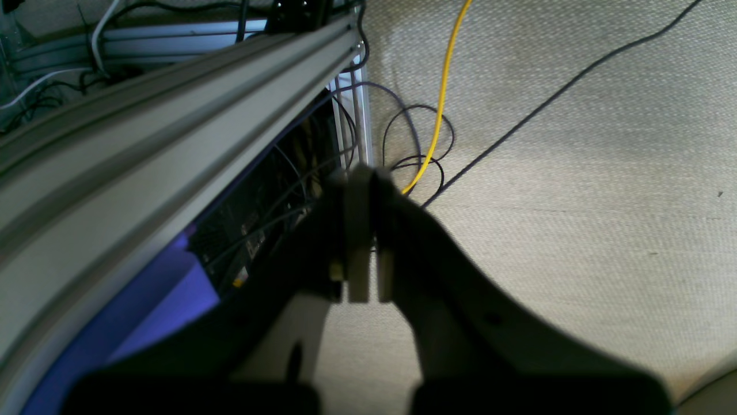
**Question:** Is the spot at 699,236 nearer to the camera than the spot at 717,151, or the other way round? Answer in JSON.
**Answer:** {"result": "spot at 717,151"}

**Question:** Which is closer to where the photo was taken from, the spot at 135,329 or the spot at 70,18? Answer in JSON.
**Answer:** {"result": "spot at 135,329"}

**Question:** How do the spot at 228,232 and the spot at 657,251 compare, which is closer to the camera? Answer in JSON.
**Answer:** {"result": "spot at 228,232"}

**Question:** So how far is the spot at 717,151 from the spot at 657,251? Report lengths in centimetres. Answer in JSON.
**Answer:** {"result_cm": 26.6}

**Question:** What distance is the spot at 245,163 from the camera at? Report lengths in centimetres. Answer in JSON.
**Answer:** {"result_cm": 22.7}

**Question:** Determine the distance from the spot at 135,329 to the spot at 245,163. Report lengths in centimetres. Answer in JSON.
**Answer:** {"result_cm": 12.9}

